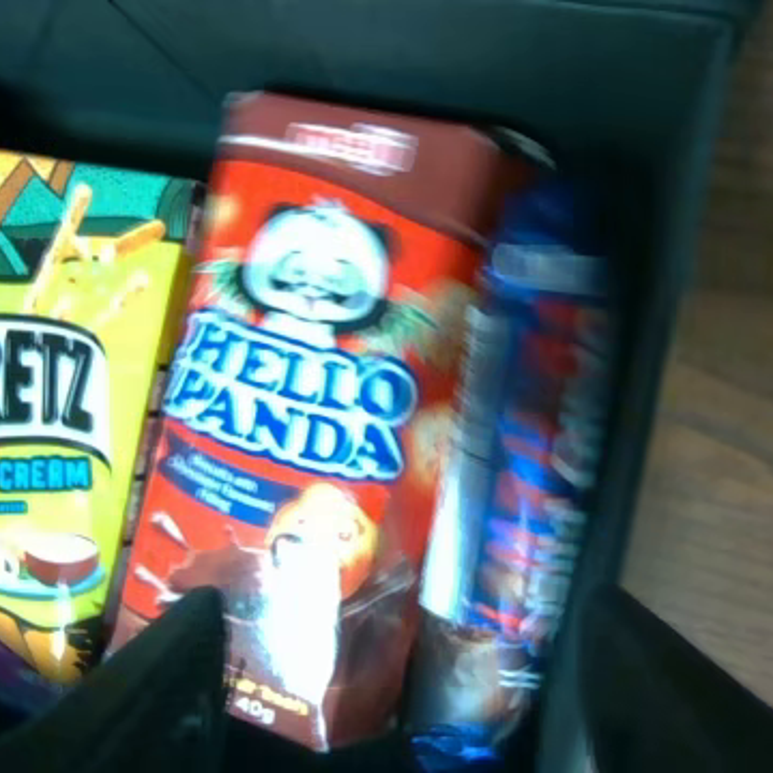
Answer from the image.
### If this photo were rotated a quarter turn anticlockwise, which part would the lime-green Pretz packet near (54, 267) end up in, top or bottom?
Bottom

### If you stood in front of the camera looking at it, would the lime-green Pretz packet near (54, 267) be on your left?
No

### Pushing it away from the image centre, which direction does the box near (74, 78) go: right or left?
Left

